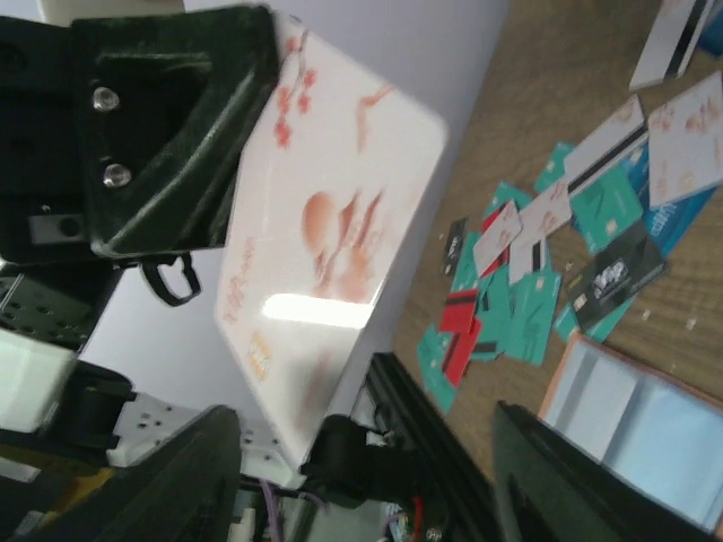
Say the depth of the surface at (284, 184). 9.3 centimeters
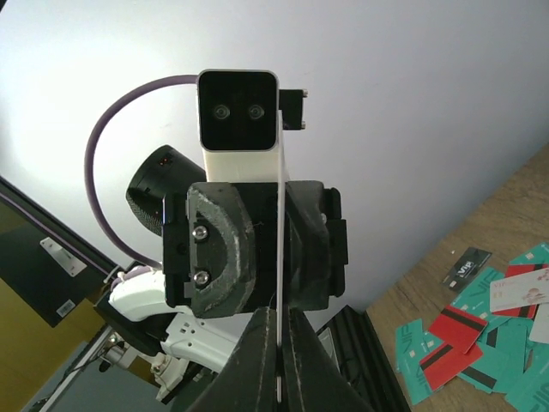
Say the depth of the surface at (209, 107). 17.5 centimeters
